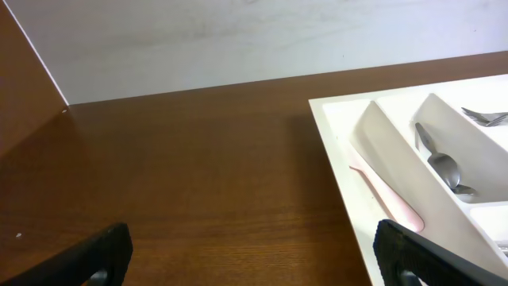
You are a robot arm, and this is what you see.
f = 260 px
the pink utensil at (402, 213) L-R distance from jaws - 15.7 cm right.
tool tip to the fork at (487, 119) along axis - 27.3 cm.
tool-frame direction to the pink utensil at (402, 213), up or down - Down.
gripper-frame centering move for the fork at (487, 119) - 33.4 cm right, 5.8 cm down.
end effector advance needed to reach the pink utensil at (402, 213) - 14.0 cm.
